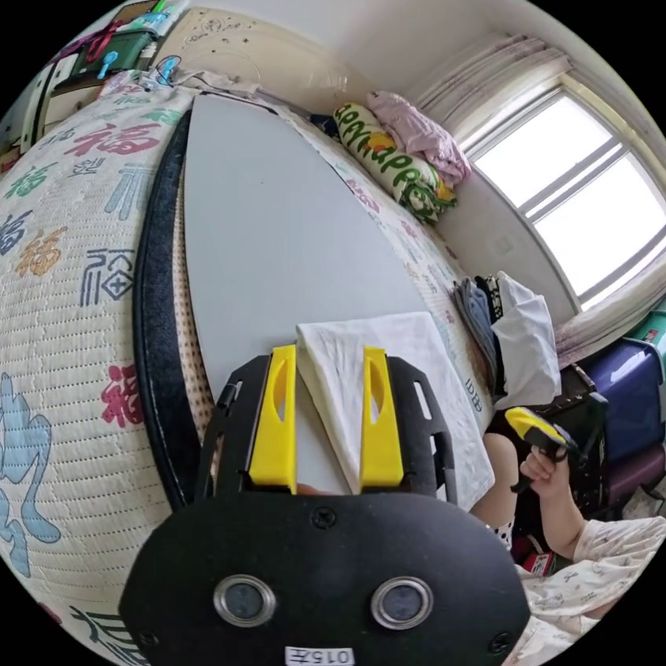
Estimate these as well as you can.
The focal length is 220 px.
> Do you think the spot at x=145, y=448 or the spot at x=397, y=154 is closer to the camera?
The spot at x=145, y=448.
> Tell me the distance from the viewpoint to the spot at x=473, y=453.
41.7 centimetres.
> The spot at x=165, y=340 — depth?
21.3 centimetres.
